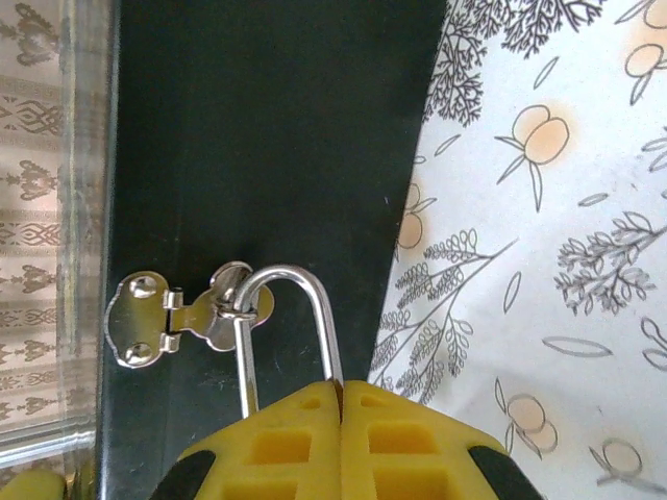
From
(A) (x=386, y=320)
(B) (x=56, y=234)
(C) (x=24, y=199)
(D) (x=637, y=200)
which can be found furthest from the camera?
(B) (x=56, y=234)

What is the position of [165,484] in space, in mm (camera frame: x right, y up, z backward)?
(-24, -33, -57)

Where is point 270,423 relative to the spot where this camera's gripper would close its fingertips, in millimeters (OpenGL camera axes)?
(-13, 4, 21)

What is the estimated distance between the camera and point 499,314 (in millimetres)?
105

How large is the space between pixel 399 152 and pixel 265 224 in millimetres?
49

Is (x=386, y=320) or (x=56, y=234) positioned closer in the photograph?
(x=386, y=320)

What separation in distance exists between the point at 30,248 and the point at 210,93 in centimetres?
48.3

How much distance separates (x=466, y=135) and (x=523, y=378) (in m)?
0.066

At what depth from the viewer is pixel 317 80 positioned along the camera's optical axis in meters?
0.103

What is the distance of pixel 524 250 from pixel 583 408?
0.123 feet

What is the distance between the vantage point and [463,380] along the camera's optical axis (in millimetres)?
114

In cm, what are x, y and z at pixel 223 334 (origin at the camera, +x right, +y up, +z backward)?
(-2.9, -2.2, -10.3)

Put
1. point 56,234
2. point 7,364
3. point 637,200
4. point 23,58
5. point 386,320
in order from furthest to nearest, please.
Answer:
point 7,364, point 56,234, point 23,58, point 386,320, point 637,200

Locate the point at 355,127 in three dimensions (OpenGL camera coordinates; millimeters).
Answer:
(5, 34, -113)

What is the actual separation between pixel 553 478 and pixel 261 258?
0.088 m

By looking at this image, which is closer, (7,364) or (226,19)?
(226,19)

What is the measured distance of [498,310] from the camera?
10.5 centimetres

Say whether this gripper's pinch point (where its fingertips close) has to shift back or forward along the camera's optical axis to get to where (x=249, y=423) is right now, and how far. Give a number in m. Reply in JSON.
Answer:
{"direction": "back", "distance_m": 0.021}

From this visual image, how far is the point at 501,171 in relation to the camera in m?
0.105

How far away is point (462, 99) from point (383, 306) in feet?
0.230

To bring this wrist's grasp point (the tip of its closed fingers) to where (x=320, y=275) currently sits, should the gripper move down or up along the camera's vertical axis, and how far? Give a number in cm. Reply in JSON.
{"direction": "up", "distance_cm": 2.8}

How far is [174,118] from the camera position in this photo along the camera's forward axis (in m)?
0.085

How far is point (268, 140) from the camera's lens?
9.9cm

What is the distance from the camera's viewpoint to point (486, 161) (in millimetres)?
108

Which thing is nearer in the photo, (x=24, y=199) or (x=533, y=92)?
(x=533, y=92)

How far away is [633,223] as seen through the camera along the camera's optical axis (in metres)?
0.081

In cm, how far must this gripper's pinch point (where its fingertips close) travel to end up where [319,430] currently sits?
2.4
